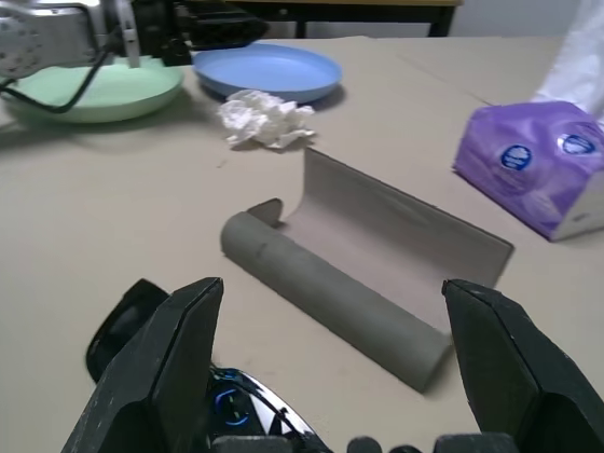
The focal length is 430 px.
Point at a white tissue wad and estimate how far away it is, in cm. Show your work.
Position in the image: (257, 115)
Edges: (220, 116), (305, 121)
Span in pixels = √((305 − 220)² + (121 − 116)²) = 85 px
Real span ≈ 8.2 cm
Depth = focal length × real span / span in pixels = 430 × 8.2 / 85 = 41.5 cm
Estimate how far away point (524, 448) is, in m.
0.08
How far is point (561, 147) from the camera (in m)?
0.32
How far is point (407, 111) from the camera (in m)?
0.52
